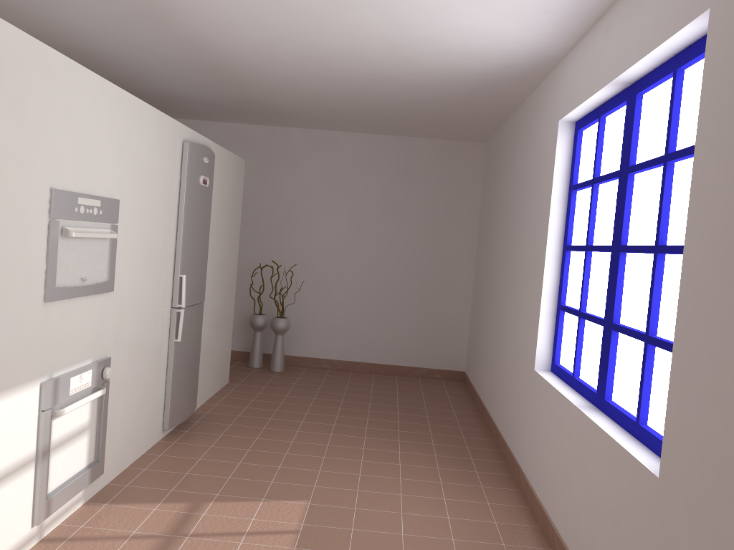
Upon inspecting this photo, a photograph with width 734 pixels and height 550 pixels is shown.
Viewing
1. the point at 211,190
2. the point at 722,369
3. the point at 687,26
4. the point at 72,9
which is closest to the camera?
the point at 722,369

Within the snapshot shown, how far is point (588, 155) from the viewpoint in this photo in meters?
3.61

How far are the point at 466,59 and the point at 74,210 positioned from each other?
7.76 feet

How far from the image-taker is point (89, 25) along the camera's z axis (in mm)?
3743

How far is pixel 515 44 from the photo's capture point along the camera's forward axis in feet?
11.3

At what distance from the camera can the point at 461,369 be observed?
6697 millimetres

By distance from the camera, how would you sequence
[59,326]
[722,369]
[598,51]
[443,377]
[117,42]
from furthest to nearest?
[443,377] → [117,42] → [598,51] → [59,326] → [722,369]

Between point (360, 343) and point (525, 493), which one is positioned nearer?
point (525, 493)

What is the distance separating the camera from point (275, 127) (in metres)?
6.65

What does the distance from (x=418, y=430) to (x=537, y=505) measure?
5.03 feet

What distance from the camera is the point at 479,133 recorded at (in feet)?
20.0

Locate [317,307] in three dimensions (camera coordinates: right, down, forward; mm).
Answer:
(-520, 345, 6729)

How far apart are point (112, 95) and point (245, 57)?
54.2 inches

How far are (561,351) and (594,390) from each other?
74cm

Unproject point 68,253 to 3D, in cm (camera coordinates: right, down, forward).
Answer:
(-126, -9, 268)

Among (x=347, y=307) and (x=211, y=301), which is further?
(x=347, y=307)

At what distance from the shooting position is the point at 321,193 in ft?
21.9

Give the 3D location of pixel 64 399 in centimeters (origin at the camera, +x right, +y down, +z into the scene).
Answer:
(-129, 53, 272)

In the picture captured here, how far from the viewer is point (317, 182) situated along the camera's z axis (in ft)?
21.9

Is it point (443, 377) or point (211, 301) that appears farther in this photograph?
point (443, 377)

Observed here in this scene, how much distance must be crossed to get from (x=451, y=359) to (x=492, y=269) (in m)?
1.53

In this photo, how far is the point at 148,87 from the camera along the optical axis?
17.3 ft

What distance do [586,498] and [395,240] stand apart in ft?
14.1
